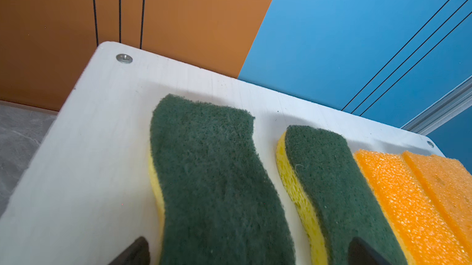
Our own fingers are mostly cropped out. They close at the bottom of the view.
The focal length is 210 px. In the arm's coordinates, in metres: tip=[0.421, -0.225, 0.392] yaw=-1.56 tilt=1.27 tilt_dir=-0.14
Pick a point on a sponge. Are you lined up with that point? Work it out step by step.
Sponge: at (226, 263)
Going straight down, the gripper lands at: (243, 254)
Gap right in the image: about -0.007 m
Gap up in the image: about -0.004 m
Image right, in the arm's axes = (cos(yaw), sin(yaw)) = (cos(-1.56), sin(-1.56)) = (0.011, -1.000)
Image up, in the arm's axes = (-sin(yaw), cos(yaw)) = (1.000, 0.011)
Move = gap right * image right + gap up * image up = -0.007 * (0.011, -1.000) + (-0.004) * (1.000, 0.011) = (-0.004, 0.007) m
Goal = tip + move = (0.421, -0.225) + (-0.004, 0.007) = (0.417, -0.218) m
Length of the move = sqrt((-0.004)^2 + 0.007^2) = 0.008 m
Lined up (within 0.02 m)? 0.008 < 0.02, so yes
